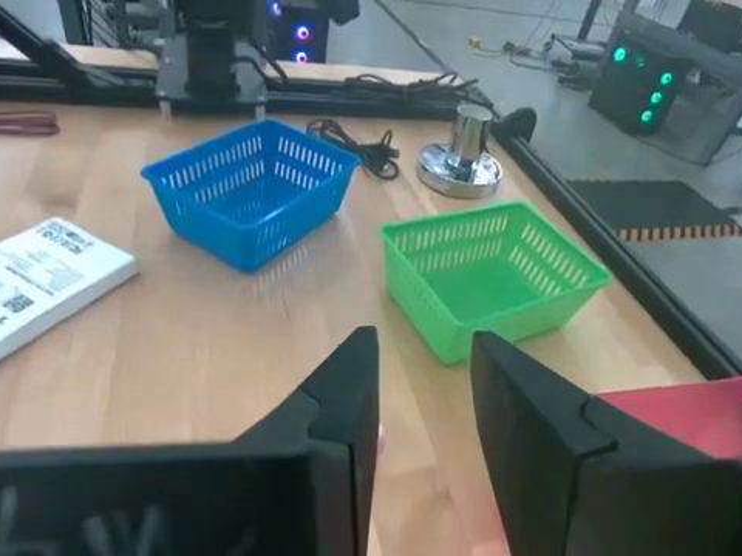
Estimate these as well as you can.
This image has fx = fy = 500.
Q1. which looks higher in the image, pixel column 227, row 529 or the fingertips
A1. the fingertips

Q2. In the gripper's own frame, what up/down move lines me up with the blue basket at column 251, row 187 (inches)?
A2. down 1.4

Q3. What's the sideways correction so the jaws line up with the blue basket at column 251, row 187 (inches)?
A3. left 5.8

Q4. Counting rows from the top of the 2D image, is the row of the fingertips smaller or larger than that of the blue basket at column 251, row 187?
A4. larger

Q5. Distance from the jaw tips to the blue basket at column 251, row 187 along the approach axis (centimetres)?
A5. 39.1

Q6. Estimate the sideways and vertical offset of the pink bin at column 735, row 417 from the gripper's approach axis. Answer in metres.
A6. right 0.210; down 0.143

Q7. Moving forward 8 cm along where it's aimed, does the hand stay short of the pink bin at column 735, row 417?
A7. yes

